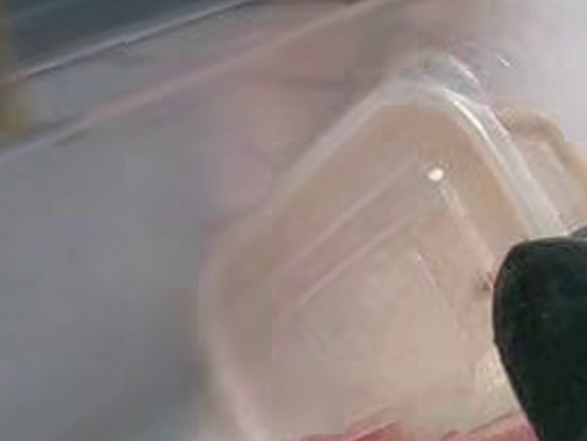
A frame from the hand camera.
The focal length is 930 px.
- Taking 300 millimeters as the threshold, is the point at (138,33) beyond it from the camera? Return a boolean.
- True
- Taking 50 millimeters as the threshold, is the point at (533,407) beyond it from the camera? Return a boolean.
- True
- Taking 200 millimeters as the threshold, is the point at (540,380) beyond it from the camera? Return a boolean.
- False
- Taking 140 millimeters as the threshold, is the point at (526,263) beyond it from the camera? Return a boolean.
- False
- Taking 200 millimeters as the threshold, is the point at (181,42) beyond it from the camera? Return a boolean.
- True
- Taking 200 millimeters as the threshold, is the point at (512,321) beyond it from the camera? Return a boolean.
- False
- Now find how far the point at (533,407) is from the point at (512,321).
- 9 millimeters.
